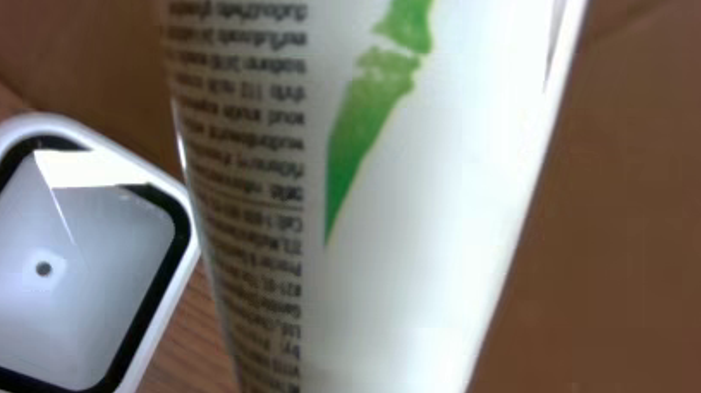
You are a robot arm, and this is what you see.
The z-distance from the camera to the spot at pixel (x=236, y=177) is 0.058 metres.
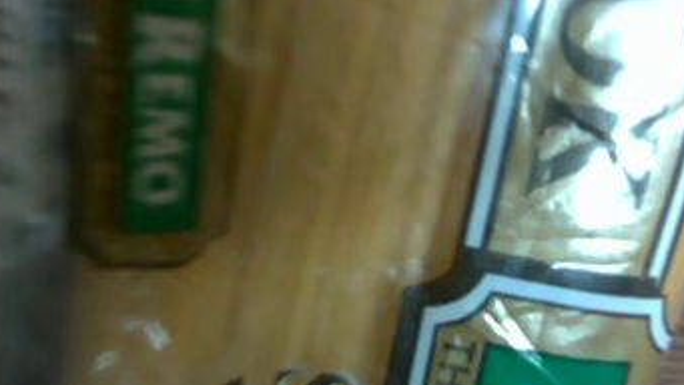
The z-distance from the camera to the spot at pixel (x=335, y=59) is 0.060 metres.
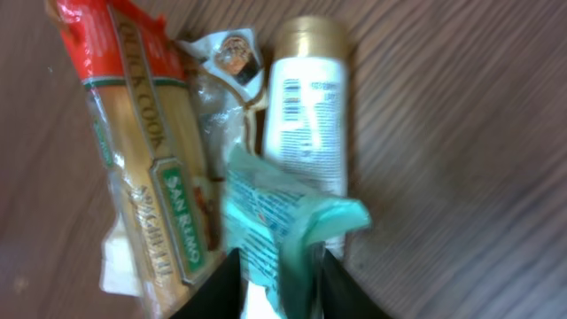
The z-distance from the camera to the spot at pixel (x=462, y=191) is 0.190 metres.
